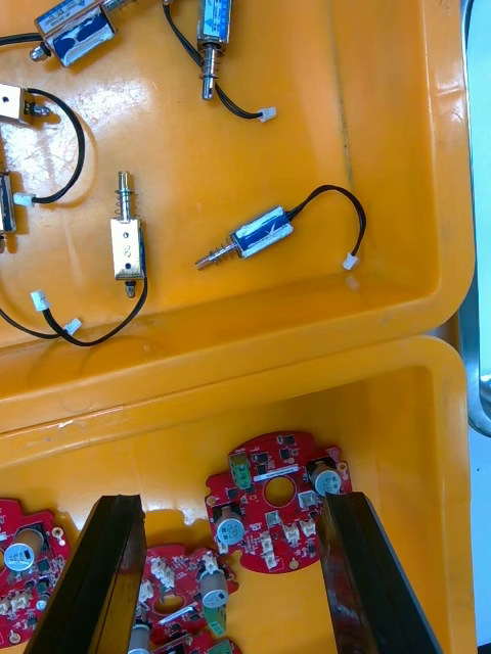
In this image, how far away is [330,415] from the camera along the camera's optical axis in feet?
0.818

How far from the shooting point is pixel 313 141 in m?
0.209

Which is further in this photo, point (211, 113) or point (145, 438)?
point (145, 438)

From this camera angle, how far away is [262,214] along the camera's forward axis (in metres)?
0.214

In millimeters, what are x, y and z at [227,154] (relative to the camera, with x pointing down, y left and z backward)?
(-83, 4, -205)

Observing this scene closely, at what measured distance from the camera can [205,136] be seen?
201 millimetres

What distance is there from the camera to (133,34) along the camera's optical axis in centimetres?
18.7

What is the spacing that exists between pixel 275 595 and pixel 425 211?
0.868 feet

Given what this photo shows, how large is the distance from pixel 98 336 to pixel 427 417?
167 millimetres

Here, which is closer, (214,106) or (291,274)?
(214,106)

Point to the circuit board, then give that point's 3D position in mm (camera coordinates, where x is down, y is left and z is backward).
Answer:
(277,503), at (116, -26, -249)

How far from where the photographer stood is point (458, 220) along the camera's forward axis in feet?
0.529

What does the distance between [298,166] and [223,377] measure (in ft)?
0.395

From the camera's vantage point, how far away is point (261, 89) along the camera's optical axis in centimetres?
20.0

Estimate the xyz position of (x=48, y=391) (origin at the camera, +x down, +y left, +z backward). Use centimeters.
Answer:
(2.9, 7.3, -15.5)

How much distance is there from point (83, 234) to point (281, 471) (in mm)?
178

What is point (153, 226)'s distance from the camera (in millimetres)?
208
